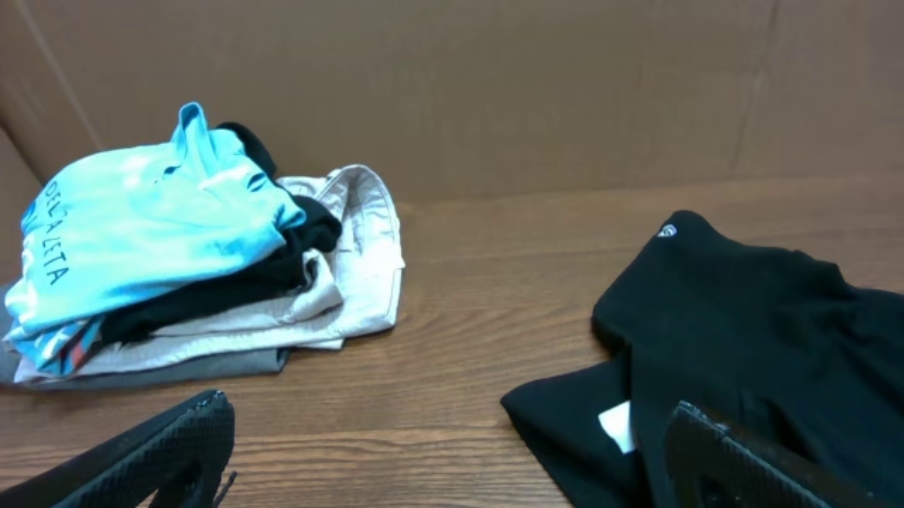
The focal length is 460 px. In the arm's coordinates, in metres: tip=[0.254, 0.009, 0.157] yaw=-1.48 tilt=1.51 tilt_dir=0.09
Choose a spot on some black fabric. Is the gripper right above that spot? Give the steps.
Black fabric: at (760, 340)
Going straight down, the gripper lands: below the image
Error right in the image ≈ 0.221 m
Error up in the image ≈ 0.199 m
Image right, in the arm's axes = (cos(yaw), sin(yaw)) = (cos(-1.48), sin(-1.48)) = (0.091, -0.996)
Image up, in the arm's axes = (-sin(yaw), cos(yaw)) = (0.996, 0.091)
Move = error right × image right + error up × image up = 0.221 × (0.091, -0.996) + 0.199 × (0.996, 0.091) = (0.218, -0.202) m
Target = tip + move = (0.254, 0.009) + (0.218, -0.202) = (0.472, -0.193) m
Length of the move = √(0.218² + (-0.202)²) = 0.297 m
Lined up (within 0.02 m)? 0.297 ≥ 0.02, so no
